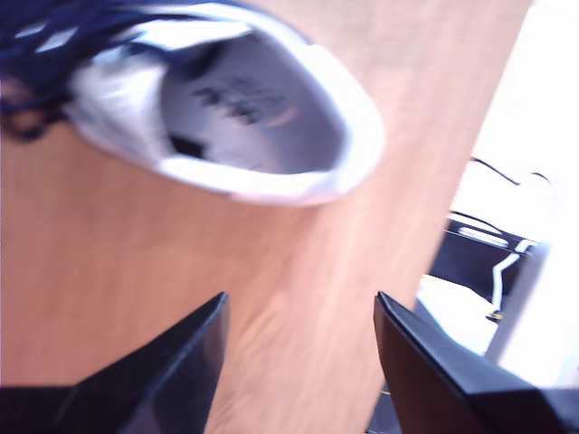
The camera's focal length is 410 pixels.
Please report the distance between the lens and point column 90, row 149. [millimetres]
approximately 263 millimetres
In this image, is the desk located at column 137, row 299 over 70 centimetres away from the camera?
nope
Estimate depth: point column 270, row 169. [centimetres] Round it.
approximately 25 centimetres
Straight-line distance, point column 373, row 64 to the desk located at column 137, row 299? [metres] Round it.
approximately 0.22 metres
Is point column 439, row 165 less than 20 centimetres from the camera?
nope
